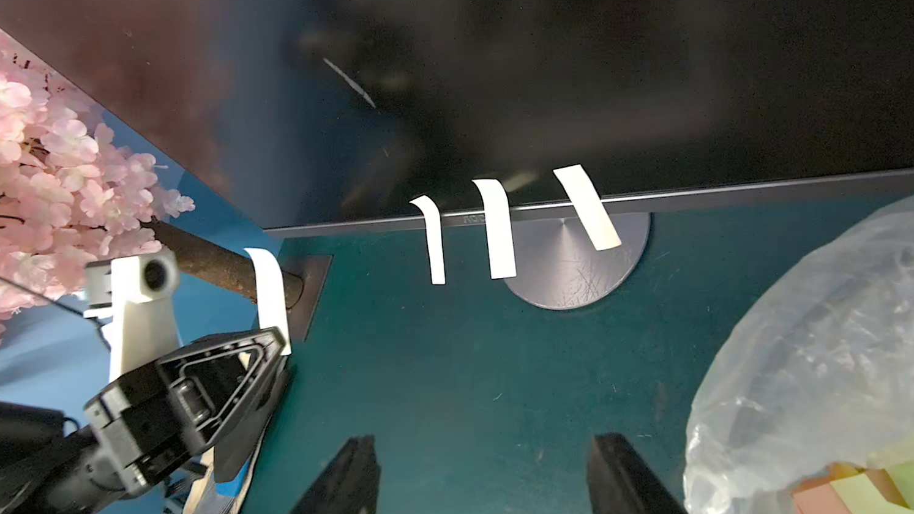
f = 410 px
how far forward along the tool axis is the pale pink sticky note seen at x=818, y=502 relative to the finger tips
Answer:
about 8.3 cm
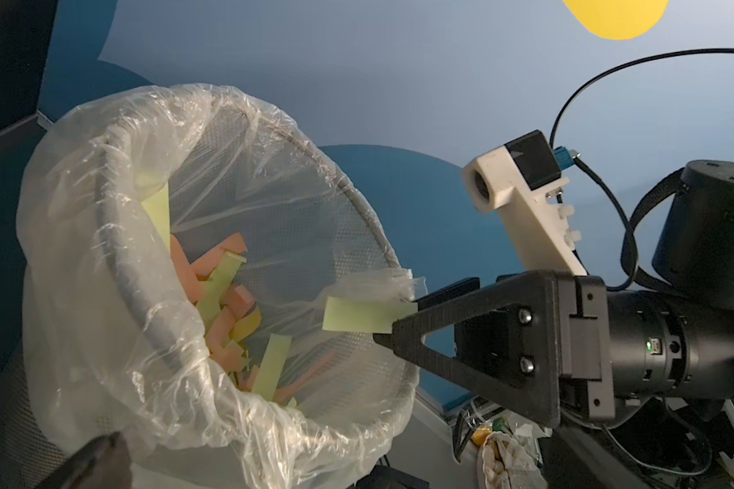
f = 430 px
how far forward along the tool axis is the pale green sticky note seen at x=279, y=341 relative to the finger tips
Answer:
about 22.2 cm
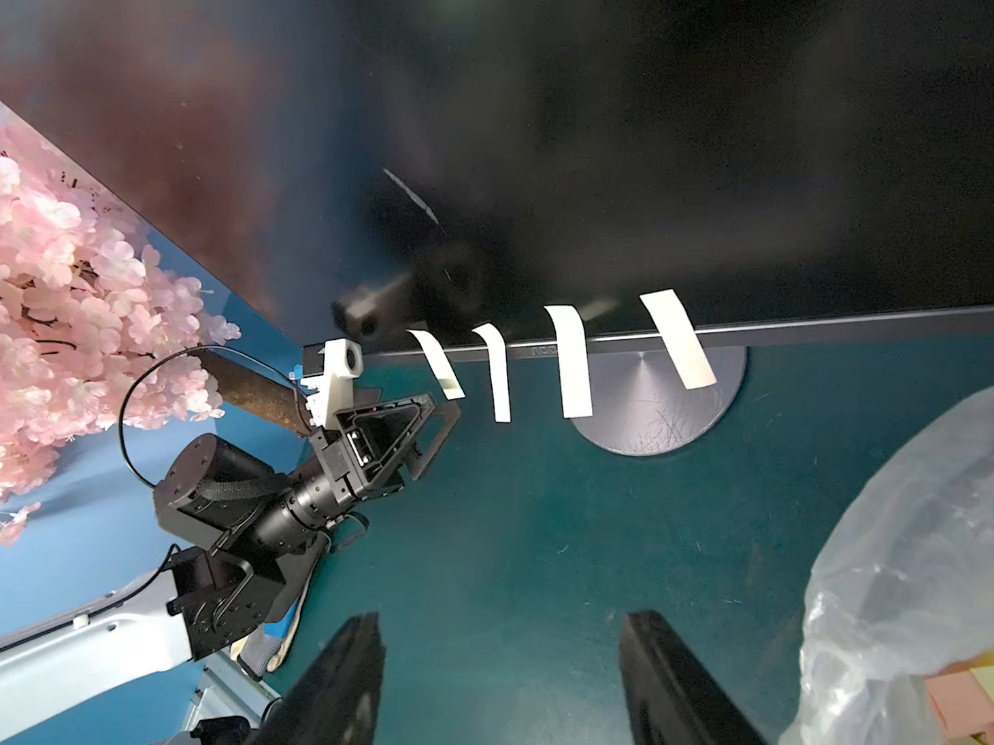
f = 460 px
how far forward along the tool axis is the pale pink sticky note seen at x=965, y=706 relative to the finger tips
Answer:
about 6.9 cm
